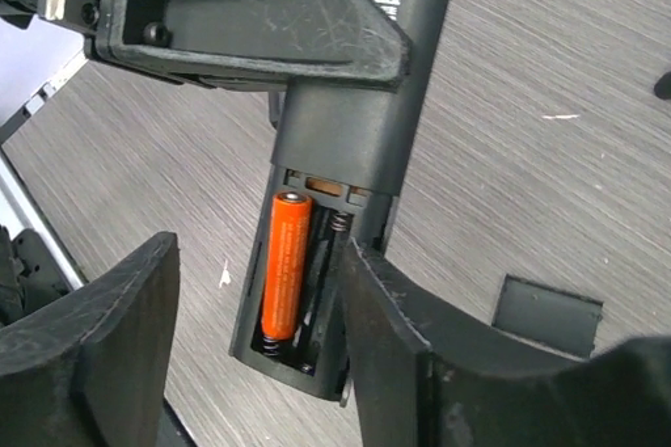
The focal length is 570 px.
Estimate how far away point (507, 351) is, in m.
0.074
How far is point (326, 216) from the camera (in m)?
0.156
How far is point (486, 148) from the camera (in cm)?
43.9
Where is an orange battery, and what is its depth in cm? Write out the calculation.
Pixel: (292, 205)
Edge pixels: (274, 339), (294, 192)
Apparent size = √((294 − 274)² + (339 − 192)²) = 148 px
Actual size ≈ 4.2 cm
Distance = focal length × actual size ÷ apparent size = 570 × 4.2 ÷ 148 = 16.2 cm
